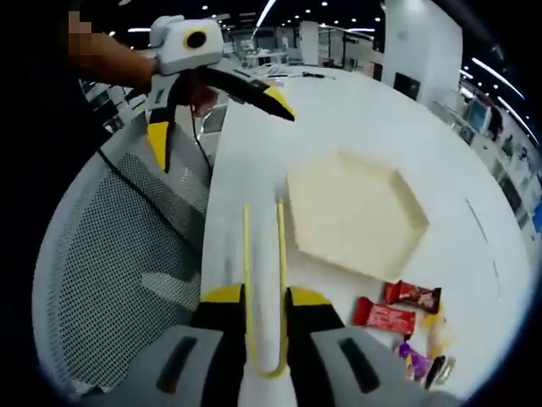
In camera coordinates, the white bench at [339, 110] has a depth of 463 millimetres.
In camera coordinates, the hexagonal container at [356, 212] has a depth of 226 millimetres.
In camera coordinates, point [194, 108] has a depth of 194 millimetres.
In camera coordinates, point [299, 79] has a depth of 773 millimetres.
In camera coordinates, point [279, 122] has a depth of 412 millimetres.
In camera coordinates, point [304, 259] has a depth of 198 millimetres.
